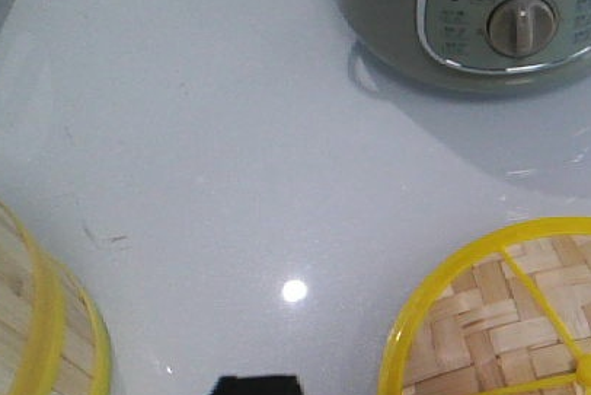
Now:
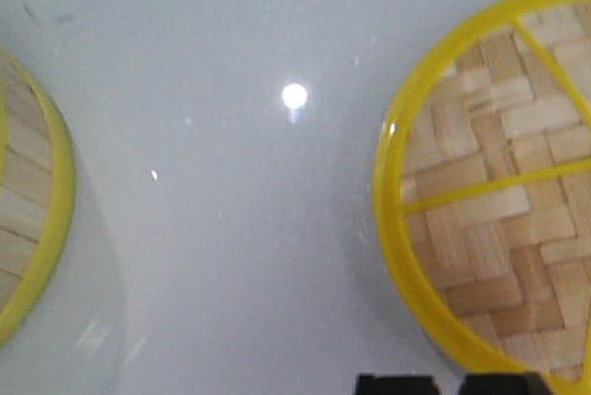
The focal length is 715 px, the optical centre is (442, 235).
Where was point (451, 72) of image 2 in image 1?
[449, 293]
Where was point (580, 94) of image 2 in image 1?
[557, 317]
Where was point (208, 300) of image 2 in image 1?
out of view
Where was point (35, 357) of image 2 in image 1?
out of view
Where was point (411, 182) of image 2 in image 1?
[411, 391]
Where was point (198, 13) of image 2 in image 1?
[232, 238]
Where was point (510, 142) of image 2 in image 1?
[498, 357]
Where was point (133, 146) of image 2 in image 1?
[165, 353]
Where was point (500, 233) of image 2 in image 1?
out of view
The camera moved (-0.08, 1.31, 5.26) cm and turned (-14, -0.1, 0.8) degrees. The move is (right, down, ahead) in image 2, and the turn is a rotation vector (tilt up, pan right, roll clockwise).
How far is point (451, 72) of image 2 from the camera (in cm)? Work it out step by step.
Same point in image 1: (449, 293)
Lens distortion: small
With the camera's turn undone = (449, 293) rotated by (14, 0.1, -0.8) degrees = (450, 117)
Shift in y = 117 - 72 = 45 px
Pixels from centre = 117 - 235 = -118 px
Depth = (focal length × move down - pixels from centre × move ahead) / shift = (715 × 1.31 - (-118) × 5.26) / 45 = (936.65 - (-620.68)) / 45 = 1557.33 / 45 = 34.6 cm
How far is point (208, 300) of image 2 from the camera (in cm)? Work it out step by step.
Same point in image 1: out of view, so can't triangulate
Depth ≈ 34.8 cm
